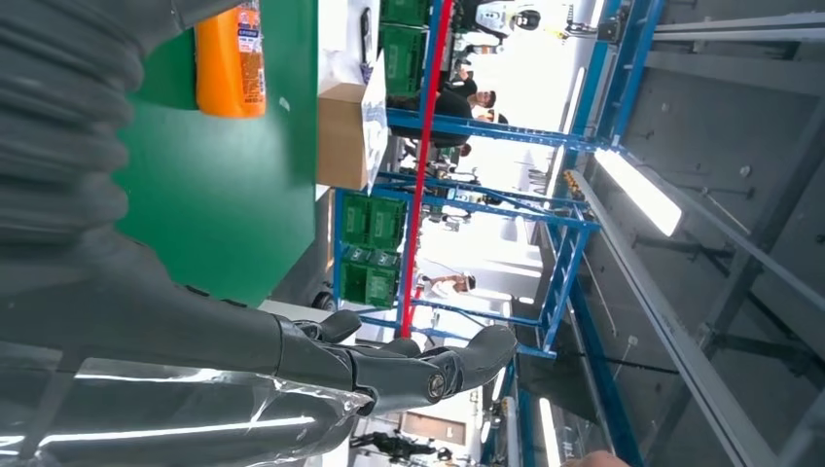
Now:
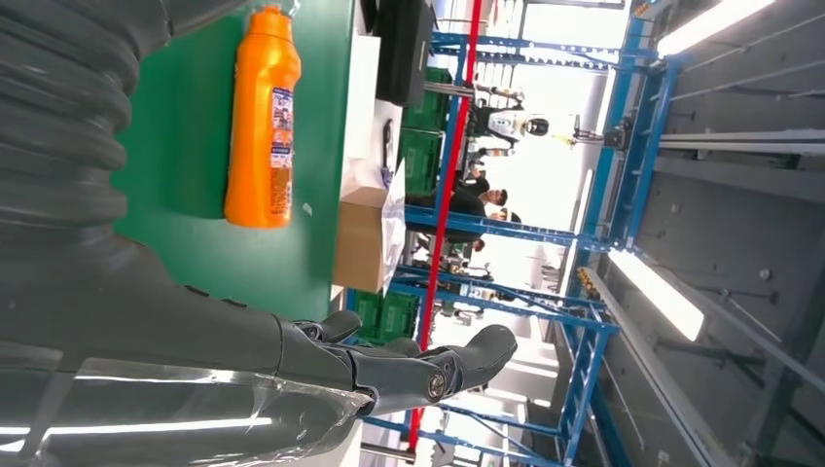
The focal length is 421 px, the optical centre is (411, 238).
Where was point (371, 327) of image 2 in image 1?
[360, 232]
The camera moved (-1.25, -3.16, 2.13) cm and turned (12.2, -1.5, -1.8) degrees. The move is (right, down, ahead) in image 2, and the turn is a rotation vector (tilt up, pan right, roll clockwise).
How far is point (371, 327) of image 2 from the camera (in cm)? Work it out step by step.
In image 1: (360, 232)
Lens distortion: small
With the camera's turn undone = (360, 232) rotated by (-12.2, 1.5, 1.8) degrees = (369, 321)
Disparity in y = 321 - 327 = -6 px, too small to triangulate
Estimated depth: about 330.9 cm
